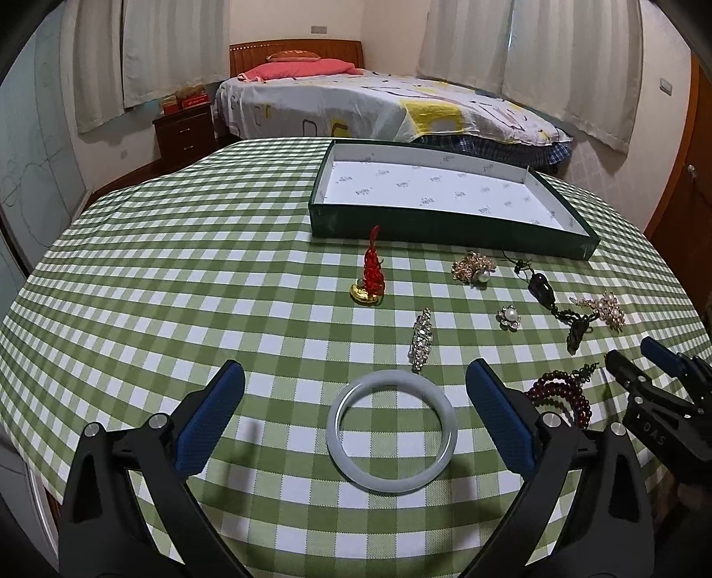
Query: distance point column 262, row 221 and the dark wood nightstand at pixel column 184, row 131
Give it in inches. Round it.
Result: roughly 78in
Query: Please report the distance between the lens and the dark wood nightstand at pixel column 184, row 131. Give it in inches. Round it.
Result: roughly 58in
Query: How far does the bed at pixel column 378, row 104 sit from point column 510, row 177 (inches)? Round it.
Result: roughly 14in
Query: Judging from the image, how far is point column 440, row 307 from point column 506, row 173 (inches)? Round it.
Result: roughly 13in
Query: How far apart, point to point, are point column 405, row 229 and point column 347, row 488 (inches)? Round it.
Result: roughly 8in
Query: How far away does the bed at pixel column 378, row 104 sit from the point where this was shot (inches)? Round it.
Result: roughly 22in
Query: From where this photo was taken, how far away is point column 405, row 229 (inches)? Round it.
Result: roughly 9in
